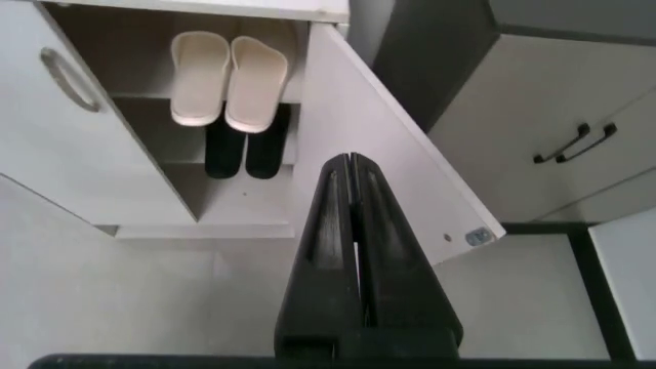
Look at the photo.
The segment joining the surface at (18,167) and the surface at (522,340) has a length of 1.439 meters.
The camera is separated from the surface at (583,132) by 0.565 meters.
Comparing the surface at (173,192) with the surface at (522,340), the object at greater depth is the surface at (522,340).
The surface at (56,146) and the surface at (583,132) sit about 0.887 meters from each other.
